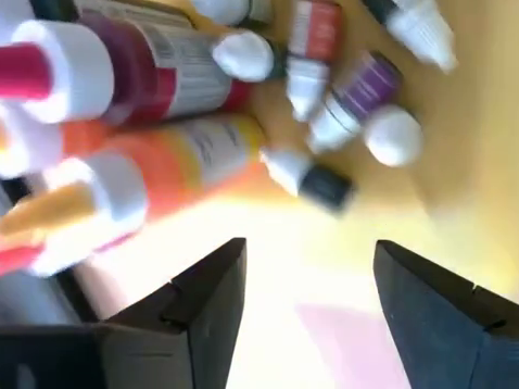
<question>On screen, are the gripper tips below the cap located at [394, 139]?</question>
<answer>yes</answer>
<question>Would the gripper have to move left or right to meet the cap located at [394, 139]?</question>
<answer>right</answer>
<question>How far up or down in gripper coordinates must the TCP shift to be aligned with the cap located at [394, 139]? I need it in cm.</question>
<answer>up 2.9</answer>
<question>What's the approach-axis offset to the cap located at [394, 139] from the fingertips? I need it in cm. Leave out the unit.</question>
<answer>4.6</answer>
